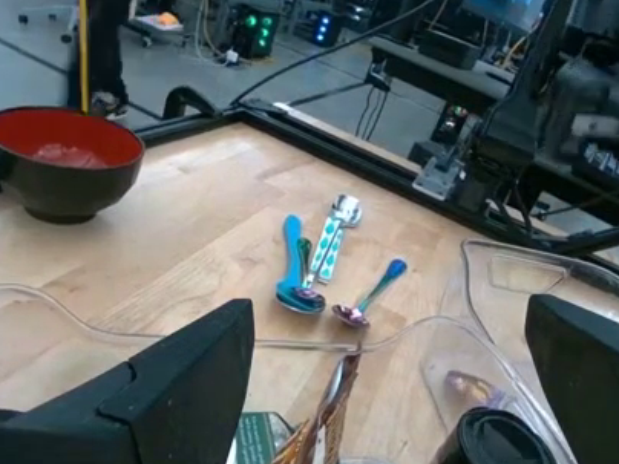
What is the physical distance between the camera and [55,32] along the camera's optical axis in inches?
141.37

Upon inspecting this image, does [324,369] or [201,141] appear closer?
[324,369]

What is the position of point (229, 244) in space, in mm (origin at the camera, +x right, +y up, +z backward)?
(-74, -11, -468)

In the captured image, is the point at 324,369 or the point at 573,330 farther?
the point at 324,369

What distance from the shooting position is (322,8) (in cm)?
493.2

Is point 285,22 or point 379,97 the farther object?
point 285,22

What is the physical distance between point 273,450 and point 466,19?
1068 millimetres

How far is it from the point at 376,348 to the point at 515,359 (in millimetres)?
146

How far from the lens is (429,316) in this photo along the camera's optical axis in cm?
46.6

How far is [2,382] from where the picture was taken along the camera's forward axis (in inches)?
11.18

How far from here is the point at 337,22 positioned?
502.4cm

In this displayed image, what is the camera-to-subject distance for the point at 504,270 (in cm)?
59.6

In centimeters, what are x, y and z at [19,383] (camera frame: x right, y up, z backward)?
(-16.1, -8.4, -28.6)

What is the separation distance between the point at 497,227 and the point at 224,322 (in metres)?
0.63

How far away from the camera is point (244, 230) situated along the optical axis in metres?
0.50

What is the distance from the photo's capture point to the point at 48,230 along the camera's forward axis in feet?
1.33

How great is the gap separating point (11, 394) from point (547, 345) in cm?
28.6

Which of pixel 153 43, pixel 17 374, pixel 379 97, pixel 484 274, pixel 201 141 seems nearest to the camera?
pixel 17 374

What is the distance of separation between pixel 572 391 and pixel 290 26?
547.7 centimetres

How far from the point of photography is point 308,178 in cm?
65.6

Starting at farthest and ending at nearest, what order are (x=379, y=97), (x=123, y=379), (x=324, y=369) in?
(x=379, y=97) > (x=324, y=369) > (x=123, y=379)

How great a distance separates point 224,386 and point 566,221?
87.2 centimetres

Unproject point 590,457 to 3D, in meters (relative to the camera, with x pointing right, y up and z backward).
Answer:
(0.048, -0.038, -0.081)
